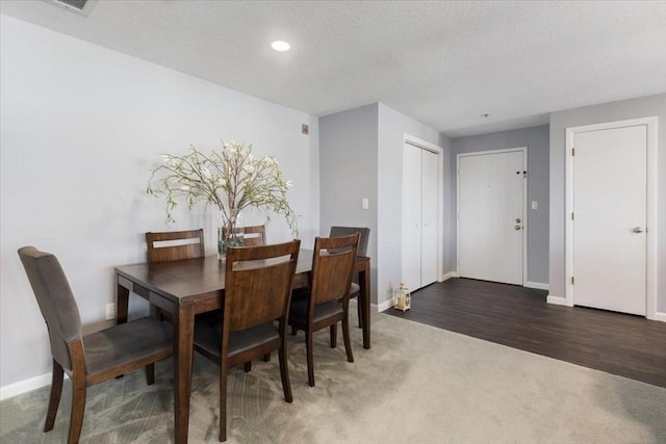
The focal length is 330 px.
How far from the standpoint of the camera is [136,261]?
2512mm

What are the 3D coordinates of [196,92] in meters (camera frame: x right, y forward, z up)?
(-1.18, 2.86, 1.12)

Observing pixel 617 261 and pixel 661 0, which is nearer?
pixel 661 0

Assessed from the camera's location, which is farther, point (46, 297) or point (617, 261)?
point (617, 261)

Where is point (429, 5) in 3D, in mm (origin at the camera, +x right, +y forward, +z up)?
(531, 1828, 1195)

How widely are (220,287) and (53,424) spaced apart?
111cm

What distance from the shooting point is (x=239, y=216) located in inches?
97.3

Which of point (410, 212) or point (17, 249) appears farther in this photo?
point (410, 212)

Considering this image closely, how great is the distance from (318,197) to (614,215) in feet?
10.6

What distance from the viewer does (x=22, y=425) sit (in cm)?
171

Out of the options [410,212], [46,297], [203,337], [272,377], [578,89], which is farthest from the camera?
[410,212]

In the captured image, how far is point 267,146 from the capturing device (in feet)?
11.5

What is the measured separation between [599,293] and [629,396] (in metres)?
2.06

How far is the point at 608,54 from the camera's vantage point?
7.89 feet

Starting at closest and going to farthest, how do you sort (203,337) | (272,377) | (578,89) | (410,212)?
(203,337) → (272,377) → (578,89) → (410,212)

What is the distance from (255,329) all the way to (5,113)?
6.37 feet

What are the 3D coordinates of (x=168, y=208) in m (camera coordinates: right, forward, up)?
(-1.34, 2.70, 0.11)

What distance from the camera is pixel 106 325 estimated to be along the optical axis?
239 cm

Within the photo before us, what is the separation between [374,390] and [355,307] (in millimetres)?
1641

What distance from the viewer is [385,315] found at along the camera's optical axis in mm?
3410

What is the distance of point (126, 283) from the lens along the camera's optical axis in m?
2.02

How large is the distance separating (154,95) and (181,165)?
0.58 metres

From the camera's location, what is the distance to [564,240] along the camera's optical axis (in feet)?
12.4
